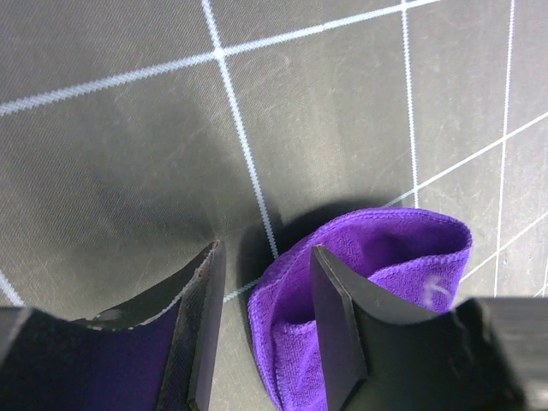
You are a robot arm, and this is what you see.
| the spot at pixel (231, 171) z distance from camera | 0.152 m |
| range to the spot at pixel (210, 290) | 0.106 m |
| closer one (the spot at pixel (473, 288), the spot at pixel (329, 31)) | the spot at pixel (329, 31) |
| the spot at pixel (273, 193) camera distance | 0.166 m |
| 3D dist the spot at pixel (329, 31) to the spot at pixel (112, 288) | 0.151 m |
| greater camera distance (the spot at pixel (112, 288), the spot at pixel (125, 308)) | the spot at pixel (112, 288) |
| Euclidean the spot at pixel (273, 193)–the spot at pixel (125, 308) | 0.102 m |
